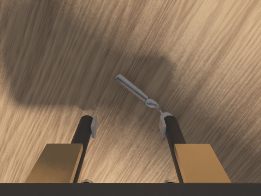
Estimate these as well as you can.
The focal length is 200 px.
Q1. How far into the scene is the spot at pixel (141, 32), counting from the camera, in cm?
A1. 14.4 centimeters or so.

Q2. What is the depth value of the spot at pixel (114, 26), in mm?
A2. It's roughly 142 millimeters from the lens.

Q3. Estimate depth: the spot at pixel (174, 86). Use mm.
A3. It's roughly 159 millimeters from the lens.

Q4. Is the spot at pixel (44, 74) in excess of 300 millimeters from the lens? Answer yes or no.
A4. no

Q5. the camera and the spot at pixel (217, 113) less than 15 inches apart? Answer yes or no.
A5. yes

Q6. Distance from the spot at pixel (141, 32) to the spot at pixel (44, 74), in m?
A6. Looks like 0.083 meters.

